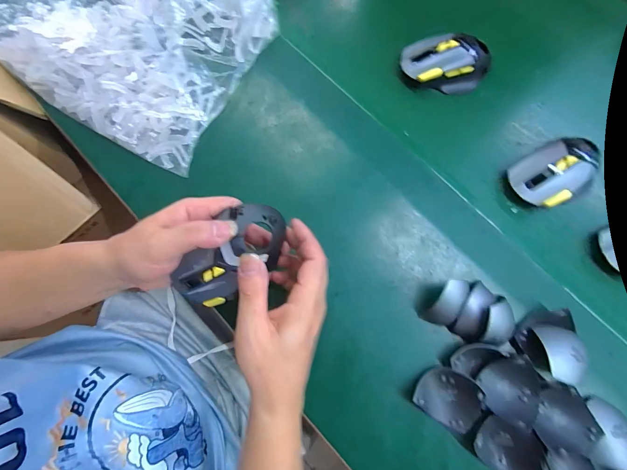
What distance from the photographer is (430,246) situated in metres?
0.36

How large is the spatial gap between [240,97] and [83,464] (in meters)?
0.41

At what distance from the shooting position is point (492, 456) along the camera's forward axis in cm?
30.2

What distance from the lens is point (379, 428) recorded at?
0.32m

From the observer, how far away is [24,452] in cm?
21.9

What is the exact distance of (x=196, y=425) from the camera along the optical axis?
1.073ft

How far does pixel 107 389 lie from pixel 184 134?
11.50 inches

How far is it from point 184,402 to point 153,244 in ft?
0.68

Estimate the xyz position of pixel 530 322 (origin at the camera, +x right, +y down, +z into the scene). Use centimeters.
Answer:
(23.4, 9.5, 32.4)

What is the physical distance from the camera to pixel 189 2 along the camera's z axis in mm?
396

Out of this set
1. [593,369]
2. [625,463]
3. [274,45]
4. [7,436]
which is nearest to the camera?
[7,436]

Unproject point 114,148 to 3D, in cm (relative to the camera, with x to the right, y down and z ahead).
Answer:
(-25.5, -11.1, 38.4)

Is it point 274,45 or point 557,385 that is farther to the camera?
point 274,45

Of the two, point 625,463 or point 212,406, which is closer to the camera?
point 625,463

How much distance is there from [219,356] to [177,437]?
12.8 cm

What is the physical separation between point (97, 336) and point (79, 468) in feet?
0.56

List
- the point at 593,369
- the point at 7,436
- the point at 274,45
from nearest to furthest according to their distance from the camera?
the point at 7,436 → the point at 593,369 → the point at 274,45

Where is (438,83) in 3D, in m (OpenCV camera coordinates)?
(0.164, -0.199, 0.394)

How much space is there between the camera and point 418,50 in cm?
38.4

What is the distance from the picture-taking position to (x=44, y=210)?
369 mm

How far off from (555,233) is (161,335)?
53.5cm

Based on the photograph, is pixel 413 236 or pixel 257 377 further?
pixel 413 236

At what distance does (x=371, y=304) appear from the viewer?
33.8 centimetres
